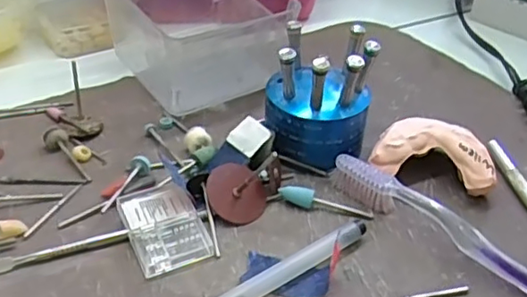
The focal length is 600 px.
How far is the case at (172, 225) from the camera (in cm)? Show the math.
Edges: (153, 187), (181, 267)
Physical size ≈ 4.1 cm
Apparent size = sqrt((181 - 153)^2 + (267 - 187)^2) = 85 px
Distance = focal length * physical size / apparent size = 600 * 4.1 / 85 = 28.9 cm
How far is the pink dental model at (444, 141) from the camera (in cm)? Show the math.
Edges: (372, 148), (497, 180)
Physical size ≈ 7.2 cm
Apparent size = sqrt((497 - 372)^2 + (180 - 148)^2) = 129 px
Distance = focal length * physical size / apparent size = 600 * 7.2 / 129 = 33.5 cm
